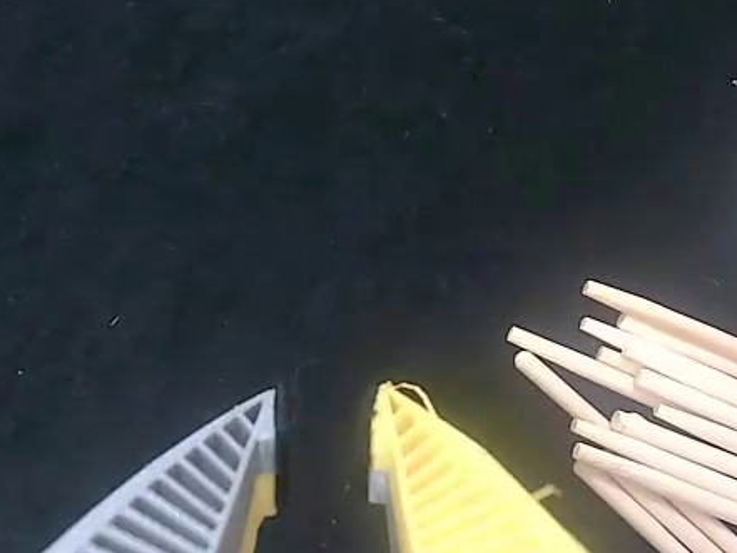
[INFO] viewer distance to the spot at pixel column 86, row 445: 196 millimeters.
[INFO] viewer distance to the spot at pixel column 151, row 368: 200 millimeters.
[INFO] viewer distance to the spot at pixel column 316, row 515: 198 millimeters.
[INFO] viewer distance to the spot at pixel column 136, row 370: 200 millimeters.
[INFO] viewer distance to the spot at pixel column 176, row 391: 200 millimeters.
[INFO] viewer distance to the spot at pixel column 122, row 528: 99 millimeters.
